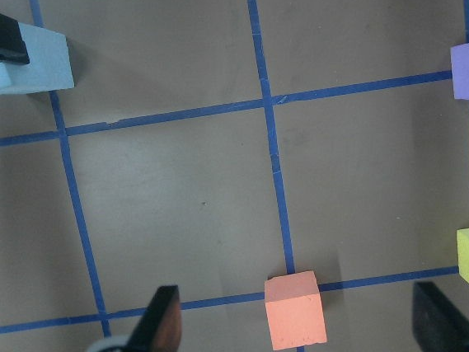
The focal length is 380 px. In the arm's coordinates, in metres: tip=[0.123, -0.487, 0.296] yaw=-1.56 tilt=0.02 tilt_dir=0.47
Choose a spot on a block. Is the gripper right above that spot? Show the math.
Block: at (293, 306)
Where the gripper would land: (278, 180)
Gap right in the image ≈ 0.012 m
Gap up in the image ≈ -0.126 m
Image right, in the arm's axes = (cos(yaw), sin(yaw)) = (cos(-1.56), sin(-1.56)) = (0.011, -1.000)
Image up, in the arm's axes = (-sin(yaw), cos(yaw)) = (1.000, 0.011)
Move = gap right × image right + gap up × image up = 0.012 × (0.011, -1.000) + (-0.126) × (1.000, 0.011) = (-0.126, -0.013) m
Goal = tip + move = (0.123, -0.487) + (-0.126, -0.013) = (-0.003, -0.500) m
Distance to move = √((-0.126)² + (-0.013)²) = 0.127 m
Lined up (within 0.02 m)? 0.127 ≥ 0.02, so no
